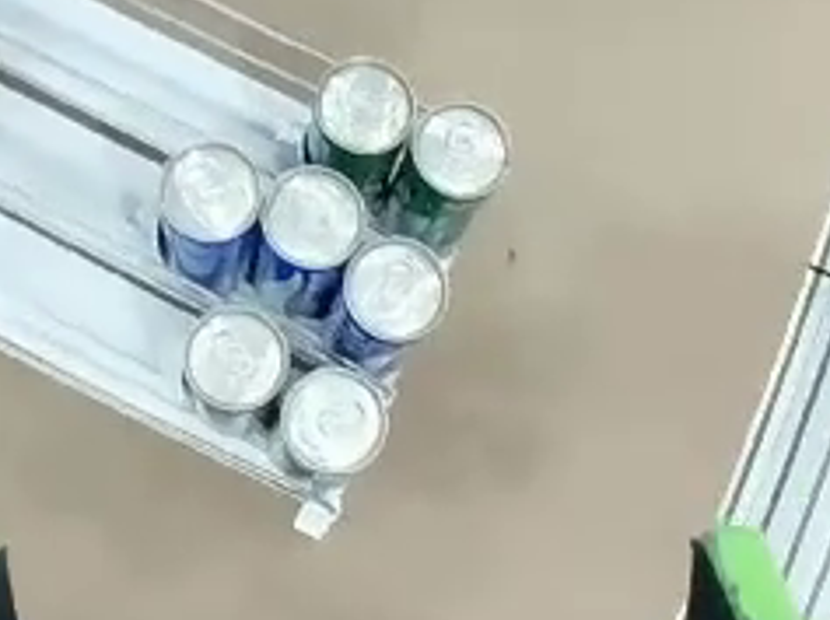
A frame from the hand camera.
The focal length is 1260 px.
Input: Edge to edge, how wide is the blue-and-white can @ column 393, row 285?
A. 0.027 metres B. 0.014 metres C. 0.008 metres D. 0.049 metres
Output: D. 0.049 metres
